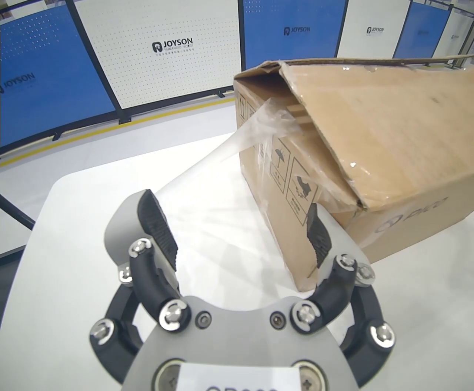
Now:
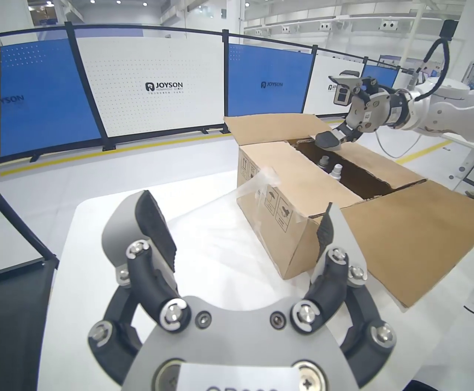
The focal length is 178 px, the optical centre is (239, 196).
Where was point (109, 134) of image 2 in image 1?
[122, 106]
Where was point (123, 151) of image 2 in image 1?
[139, 123]
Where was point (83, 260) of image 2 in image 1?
[48, 250]
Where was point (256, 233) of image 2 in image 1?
[263, 216]
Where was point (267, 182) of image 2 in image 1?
[272, 131]
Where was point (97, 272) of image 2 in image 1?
[59, 266]
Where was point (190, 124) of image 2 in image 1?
[205, 87]
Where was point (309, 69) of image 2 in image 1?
[342, 8]
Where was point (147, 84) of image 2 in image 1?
[154, 44]
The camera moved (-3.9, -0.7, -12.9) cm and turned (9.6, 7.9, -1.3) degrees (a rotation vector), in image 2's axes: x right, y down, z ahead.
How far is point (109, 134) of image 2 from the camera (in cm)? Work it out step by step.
In image 1: (122, 106)
Lens distortion: too large to triangulate
Depth: about 203.7 cm
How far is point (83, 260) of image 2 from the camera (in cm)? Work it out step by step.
In image 1: (48, 250)
Lens distortion: too large to triangulate
Depth: about 33.3 cm
